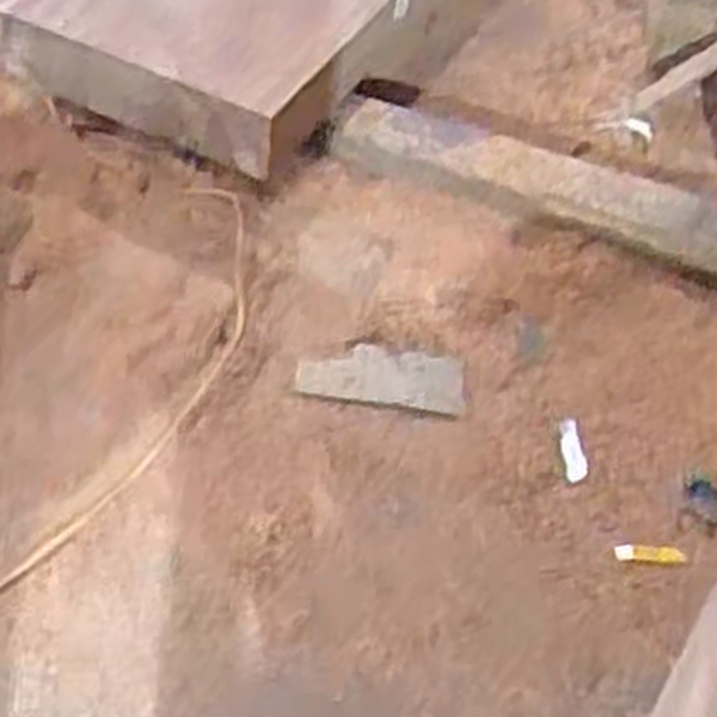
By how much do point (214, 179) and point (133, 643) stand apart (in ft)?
2.823

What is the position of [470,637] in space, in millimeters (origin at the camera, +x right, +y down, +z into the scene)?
(139, 347, 1600)

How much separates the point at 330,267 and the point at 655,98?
89.4 centimetres

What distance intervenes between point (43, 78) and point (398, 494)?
3.410 feet

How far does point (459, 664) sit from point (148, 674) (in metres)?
0.381

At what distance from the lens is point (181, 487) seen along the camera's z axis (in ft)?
5.521

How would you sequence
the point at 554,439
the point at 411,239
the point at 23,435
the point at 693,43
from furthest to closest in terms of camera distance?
the point at 693,43
the point at 411,239
the point at 554,439
the point at 23,435

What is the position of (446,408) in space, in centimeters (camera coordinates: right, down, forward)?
(12.8, 7.3, 186.1)

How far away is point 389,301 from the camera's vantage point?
6.647ft

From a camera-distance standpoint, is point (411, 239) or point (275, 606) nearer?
point (275, 606)

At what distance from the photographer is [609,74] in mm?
2770

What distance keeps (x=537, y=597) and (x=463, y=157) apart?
0.847 m

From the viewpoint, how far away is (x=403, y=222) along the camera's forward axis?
81.64 inches

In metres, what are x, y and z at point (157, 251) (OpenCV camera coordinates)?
(-0.341, -0.181, 2.117)

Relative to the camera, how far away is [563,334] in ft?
6.690

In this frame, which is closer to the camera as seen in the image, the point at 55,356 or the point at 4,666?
the point at 4,666

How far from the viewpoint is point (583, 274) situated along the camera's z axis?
7.031 ft

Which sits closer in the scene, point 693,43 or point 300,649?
point 300,649

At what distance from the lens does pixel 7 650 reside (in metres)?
1.477

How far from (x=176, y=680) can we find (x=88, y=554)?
204 mm

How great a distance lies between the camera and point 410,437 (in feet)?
5.968

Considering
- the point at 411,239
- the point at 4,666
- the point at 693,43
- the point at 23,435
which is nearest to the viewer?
the point at 4,666

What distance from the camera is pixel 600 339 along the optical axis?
2050mm
